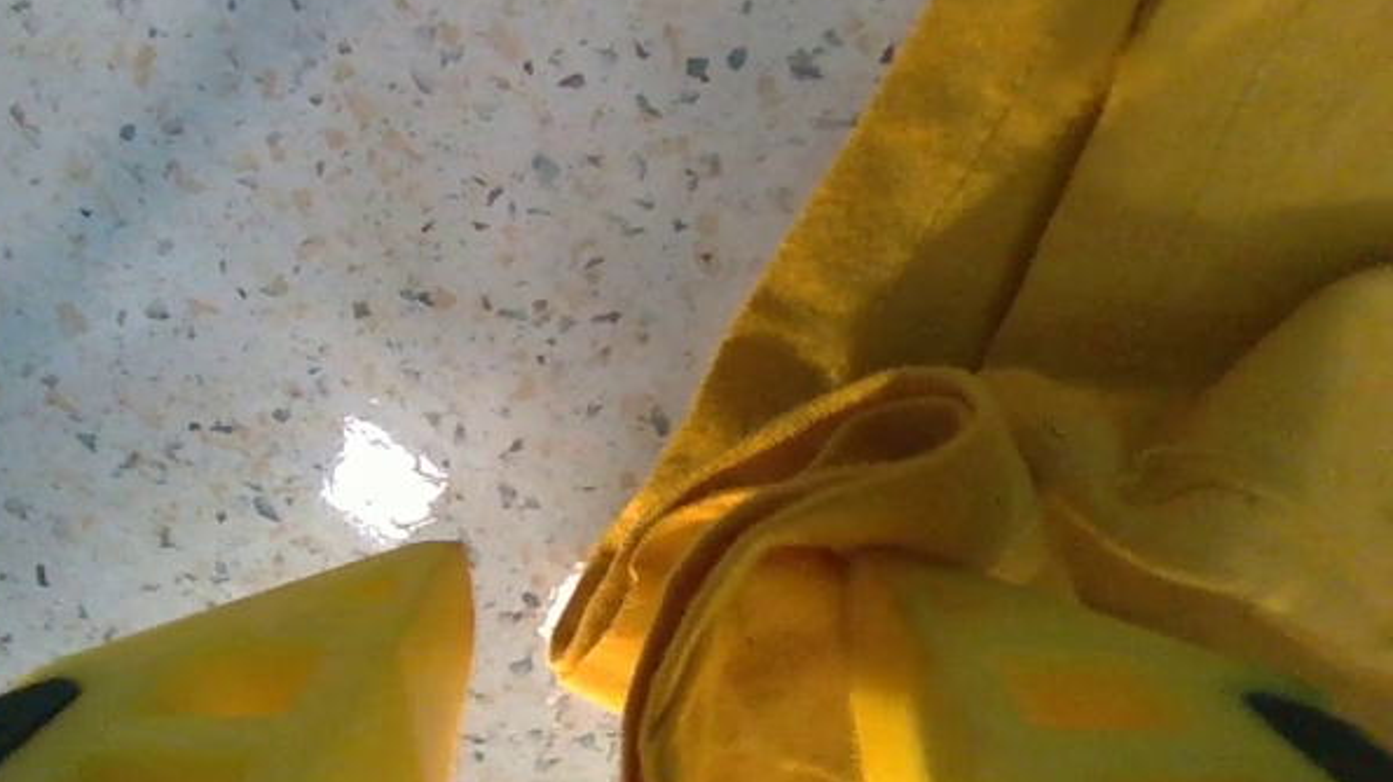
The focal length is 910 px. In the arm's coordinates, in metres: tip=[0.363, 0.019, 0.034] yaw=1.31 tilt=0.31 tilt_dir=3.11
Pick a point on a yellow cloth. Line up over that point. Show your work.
Yellow cloth: at (879, 450)
Spot straight below the gripper: (656, 595)
Gap right in the picture ≈ 0.022 m
Gap up in the picture ≈ 0.016 m
Picture right, in the arm's axes = (cos(yaw), sin(yaw)) = (cos(1.31), sin(1.31)) = (0.258, 0.966)
Picture up, in the arm's axes = (-sin(yaw), cos(yaw)) = (-0.966, 0.258)
Move = gap right × picture right + gap up × picture up = 0.022 × (0.258, 0.966) + 0.016 × (-0.966, 0.258) = (-0.010, 0.025) m
Goal = tip + move = (0.363, 0.019) + (-0.010, 0.025) = (0.353, 0.044) m
Length of the move = √((-0.010)² + 0.025²) = 0.027 m
Already lined up (within 0.02 m)? 0.027 ≥ 0.02, so no
